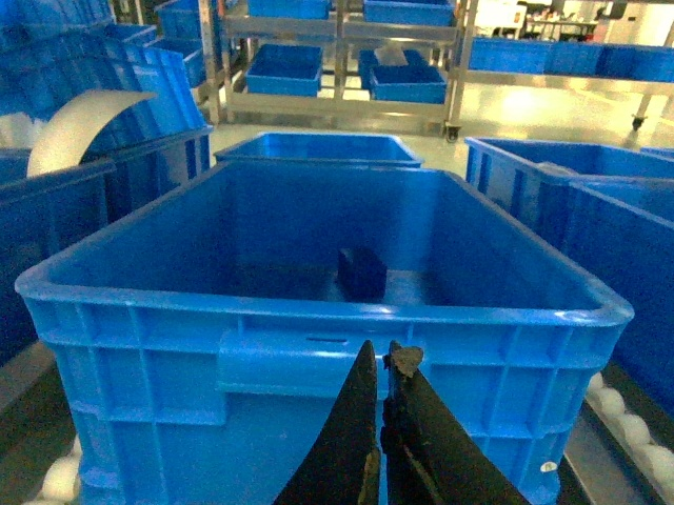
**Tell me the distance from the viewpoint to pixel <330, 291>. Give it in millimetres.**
578 millimetres

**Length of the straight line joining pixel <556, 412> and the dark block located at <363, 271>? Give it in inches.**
13.2 inches

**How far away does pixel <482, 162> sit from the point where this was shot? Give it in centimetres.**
89.2 centimetres

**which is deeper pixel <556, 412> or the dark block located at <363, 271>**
The dark block located at <363, 271>

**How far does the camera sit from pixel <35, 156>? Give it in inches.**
20.8 inches

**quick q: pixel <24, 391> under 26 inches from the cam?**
Yes

